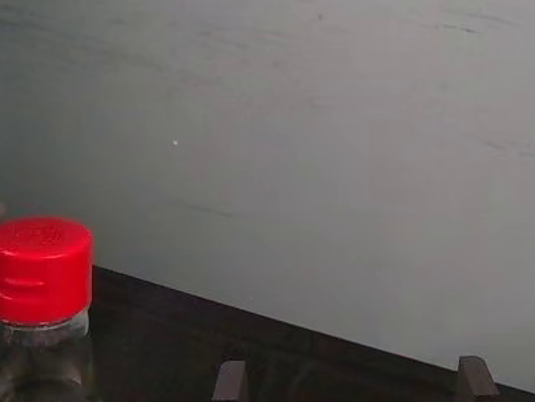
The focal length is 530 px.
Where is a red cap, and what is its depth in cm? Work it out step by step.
Location: (37, 256)
Edge pixels: (39, 218), (39, 324)
Size in pixels = 324 − 218 = 106 px
Physical size ≈ 3.2 cm
Depth = focal length × physical size / size in pixels = 530 × 3.2 / 106 = 16.0 cm
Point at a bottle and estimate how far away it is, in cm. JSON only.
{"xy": [37, 354], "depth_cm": 16.1}
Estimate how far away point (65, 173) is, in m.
0.812
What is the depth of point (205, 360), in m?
0.381
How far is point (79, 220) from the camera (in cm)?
83.1
